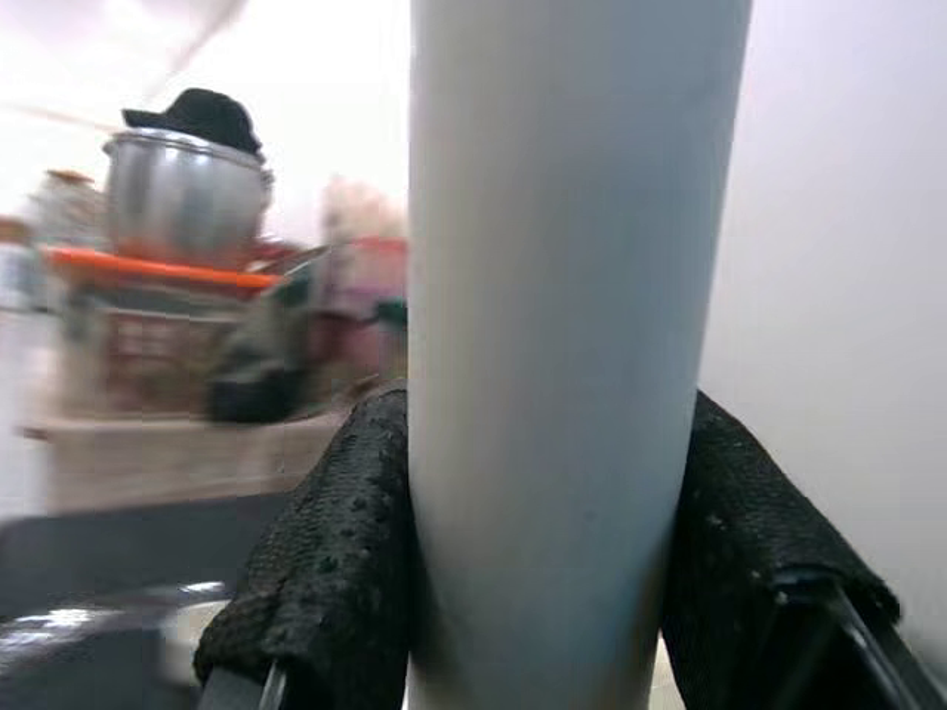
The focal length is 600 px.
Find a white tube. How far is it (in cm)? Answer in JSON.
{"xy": [573, 124], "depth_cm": 5.4}
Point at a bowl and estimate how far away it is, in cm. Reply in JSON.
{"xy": [185, 195], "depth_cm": 95.0}
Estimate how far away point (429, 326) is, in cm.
6.3
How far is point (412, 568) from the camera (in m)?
0.072
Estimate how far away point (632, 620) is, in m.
0.069
